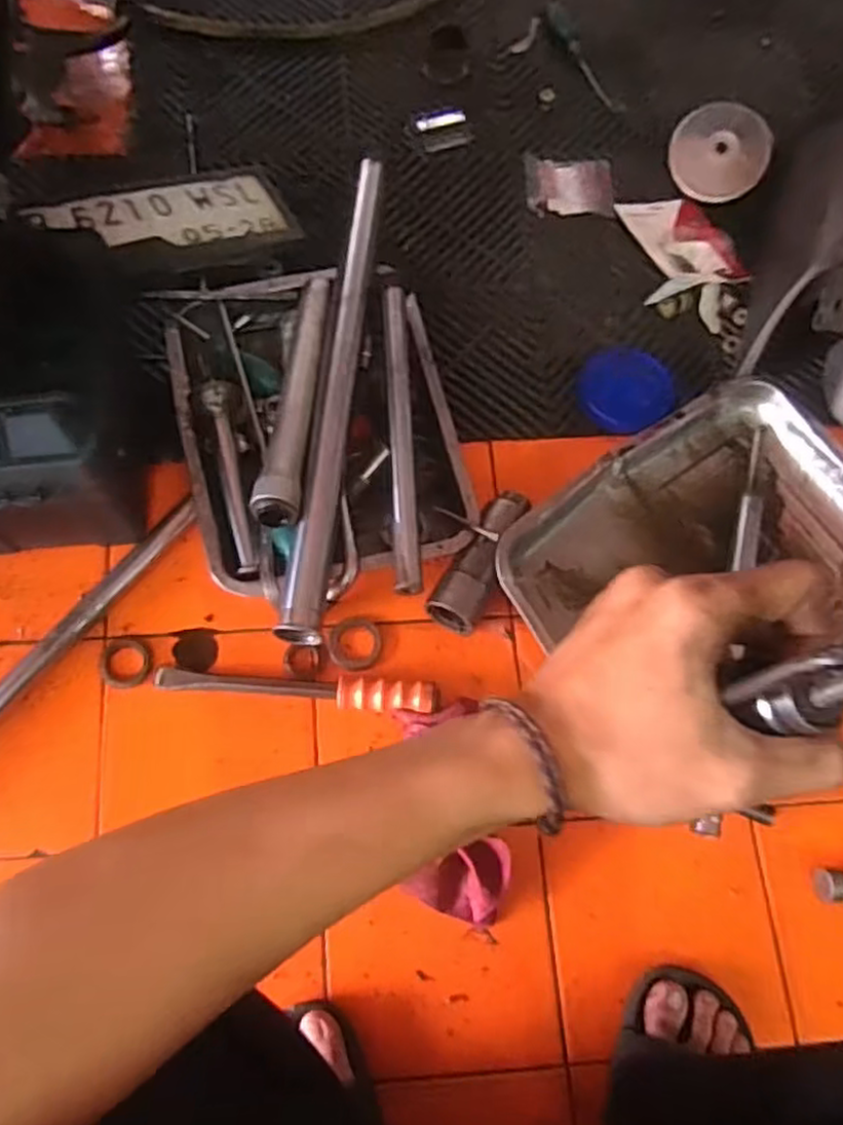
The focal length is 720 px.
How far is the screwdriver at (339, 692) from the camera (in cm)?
67.7
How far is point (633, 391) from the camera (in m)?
0.782
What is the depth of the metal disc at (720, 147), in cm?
84.5
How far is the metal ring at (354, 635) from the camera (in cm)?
70.5
